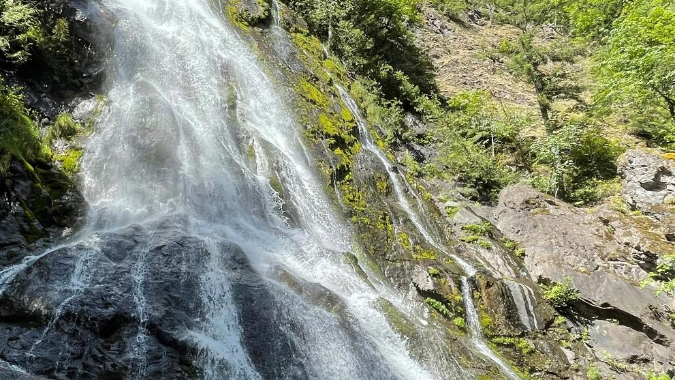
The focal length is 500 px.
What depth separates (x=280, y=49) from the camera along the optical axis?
21.1 m

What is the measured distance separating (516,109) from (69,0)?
20.2 metres

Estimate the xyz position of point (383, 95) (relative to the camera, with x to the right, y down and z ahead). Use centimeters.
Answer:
(195, -466, 2470)

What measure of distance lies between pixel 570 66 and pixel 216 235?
2439cm

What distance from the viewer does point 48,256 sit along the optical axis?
8254 mm

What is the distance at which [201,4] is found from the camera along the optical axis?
21.6 meters

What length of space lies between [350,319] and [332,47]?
58.3 feet

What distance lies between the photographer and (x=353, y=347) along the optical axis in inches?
363

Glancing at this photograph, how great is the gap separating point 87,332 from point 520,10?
2751 cm

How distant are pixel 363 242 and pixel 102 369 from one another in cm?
848

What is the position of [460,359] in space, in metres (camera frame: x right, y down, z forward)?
(2.27, 3.30, 10.85)

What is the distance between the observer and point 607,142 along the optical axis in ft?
66.8

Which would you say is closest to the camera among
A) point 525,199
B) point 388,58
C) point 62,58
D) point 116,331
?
point 116,331

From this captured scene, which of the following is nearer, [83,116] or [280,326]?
[280,326]

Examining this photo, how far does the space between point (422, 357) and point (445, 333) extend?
1746 millimetres

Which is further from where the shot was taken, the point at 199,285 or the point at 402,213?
the point at 402,213

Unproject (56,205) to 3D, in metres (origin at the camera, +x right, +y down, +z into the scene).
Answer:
(-6.51, 0.37, 10.58)

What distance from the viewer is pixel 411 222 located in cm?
1584

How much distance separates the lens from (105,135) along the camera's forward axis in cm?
1325

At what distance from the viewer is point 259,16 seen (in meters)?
22.4

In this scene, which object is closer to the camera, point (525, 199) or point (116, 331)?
point (116, 331)

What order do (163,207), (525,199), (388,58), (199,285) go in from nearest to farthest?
(199,285)
(163,207)
(525,199)
(388,58)

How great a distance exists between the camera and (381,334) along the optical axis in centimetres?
1023
